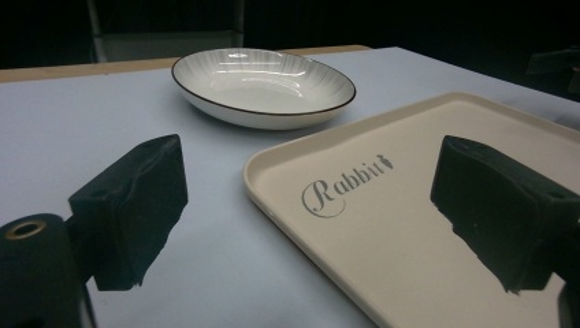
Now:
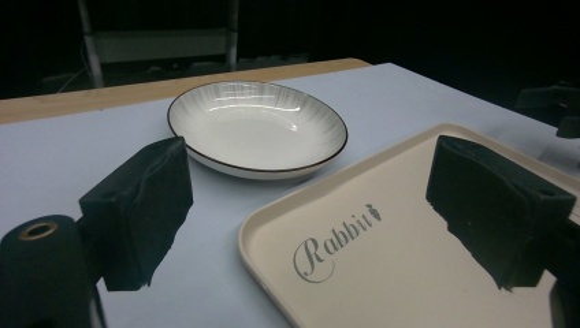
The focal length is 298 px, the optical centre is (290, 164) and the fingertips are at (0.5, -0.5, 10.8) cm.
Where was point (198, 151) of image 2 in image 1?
[201, 96]
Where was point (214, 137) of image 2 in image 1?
[218, 96]
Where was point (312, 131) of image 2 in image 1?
[319, 94]
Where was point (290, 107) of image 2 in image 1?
[297, 72]
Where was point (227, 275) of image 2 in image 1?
[233, 210]
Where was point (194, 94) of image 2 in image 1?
[199, 57]
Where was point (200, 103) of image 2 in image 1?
[205, 65]
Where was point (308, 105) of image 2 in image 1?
[315, 71]
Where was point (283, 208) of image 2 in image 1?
[290, 154]
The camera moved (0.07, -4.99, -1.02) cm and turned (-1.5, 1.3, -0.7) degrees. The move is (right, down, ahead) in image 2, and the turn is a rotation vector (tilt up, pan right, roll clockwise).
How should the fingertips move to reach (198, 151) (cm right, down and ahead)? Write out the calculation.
Same point in image 1: (201, 96)
Lens distortion: small
With the camera's turn undone = (201, 96) rotated by (1.5, -1.3, 0.7) degrees = (194, 86)
Shift in y = 86 − 151 = -65 px
Pixels from centre = 86 − 164 = -78 px
Depth = (focal length × move down − pixels from centre × move ahead) ÷ shift = (298 × (-4.99) − (-78) × (-1.02)) ÷ (-65) = (-1487.02 − 79.56) ÷ (-65) = -1566.58 ÷ (-65) = 24.1 cm
Right of the camera = (x − centre x) × depth ÷ focal length = (198 − 290) × 24.1 ÷ 298 = -7.4 cm
Down from the camera = (y − centre y) × depth ÷ focal length = (151 − 164) × 24.1 ÷ 298 = -1.1 cm
From the fingertips = (right, down, depth) − fingertips = (-7.4, -1.1, 24.1) − (0.5, -0.5, 10.8) = (-7.9, -0.6, 13.3) cm
Between the fingers? no
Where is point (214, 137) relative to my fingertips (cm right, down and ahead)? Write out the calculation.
Same point in image 1: (218, 96)
Lens distortion: small
With the camera's turn undone = (218, 96) rotated by (1.5, -1.3, 0.7) degrees = (211, 86)
Shift in y = 86 − 137 = -51 px
Pixels from centre = 86 − 164 = -78 px
Depth = (focal length × move down − pixels from centre × move ahead) ÷ shift = (298 × (-4.99) − (-78) × (-1.02)) ÷ (-51) = (-1487.02 − 79.56) ÷ (-51) = -1566.58 ÷ (-51) = 30.7 cm
Right of the camera = (x − centre x) × depth ÷ focal length = (214 − 290) × 30.7 ÷ 298 = -7.8 cm
Down from the camera = (y − centre y) × depth ÷ focal length = (137 − 164) × 30.7 ÷ 298 = -2.8 cm
From the fingertips = (right, down, depth) − fingertips = (-7.8, -2.8, 30.7) − (0.5, -0.5, 10.8) = (-8.3, -2.3, 19.9) cm
Between the fingers? no
